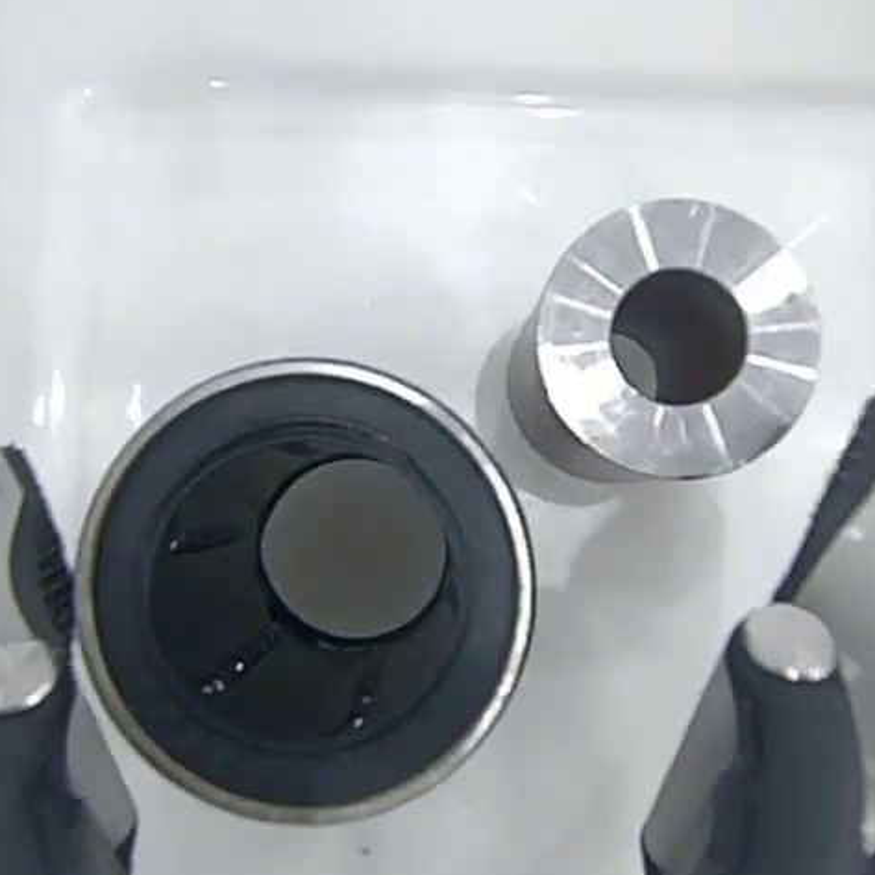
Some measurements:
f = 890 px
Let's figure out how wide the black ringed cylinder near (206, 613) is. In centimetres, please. 5.0 cm
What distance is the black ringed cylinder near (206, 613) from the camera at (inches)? 4.2 in
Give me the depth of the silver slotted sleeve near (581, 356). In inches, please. 4.7 in
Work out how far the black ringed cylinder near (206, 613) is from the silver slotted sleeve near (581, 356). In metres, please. 0.058 m
